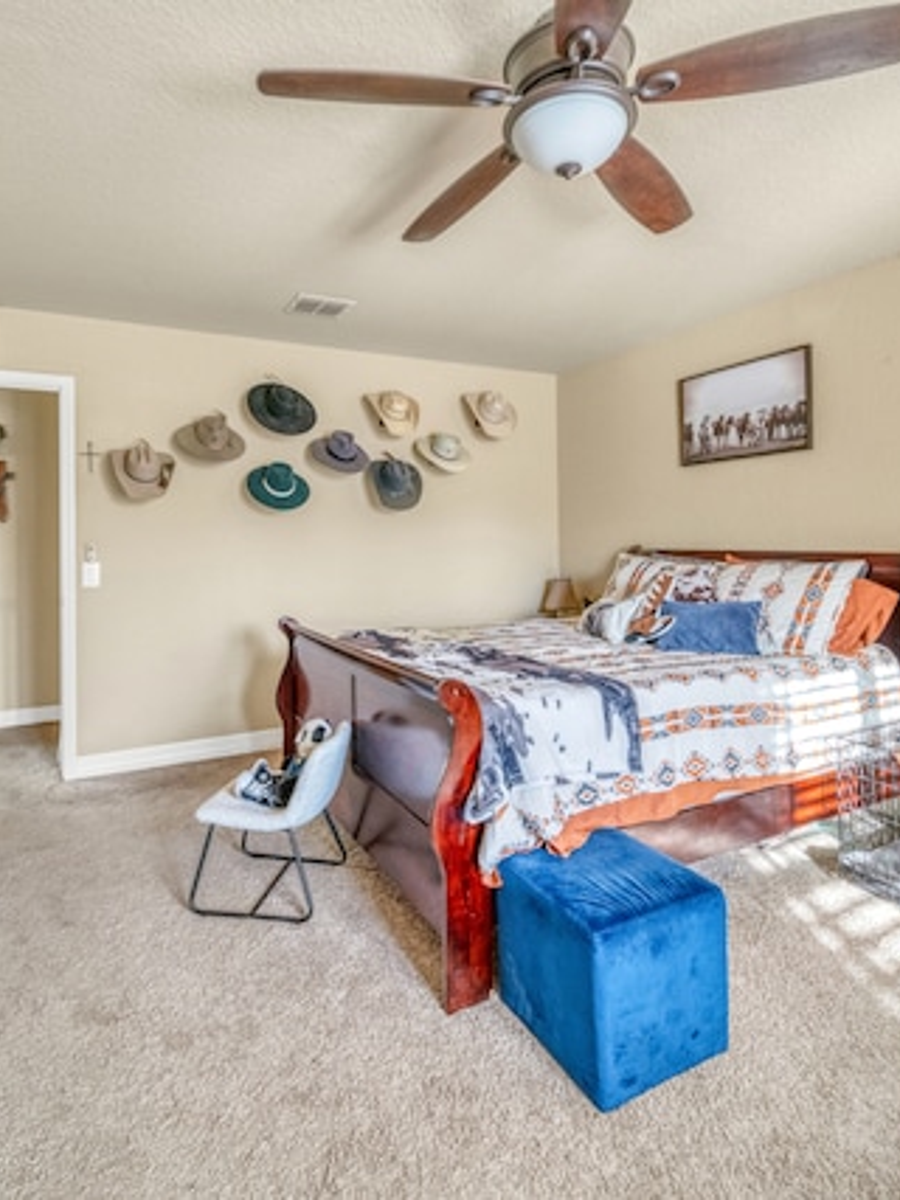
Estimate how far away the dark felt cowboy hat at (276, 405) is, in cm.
400.0
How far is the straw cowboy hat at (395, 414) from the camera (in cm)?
431.2
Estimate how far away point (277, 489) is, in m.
4.05
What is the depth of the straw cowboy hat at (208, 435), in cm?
385.2
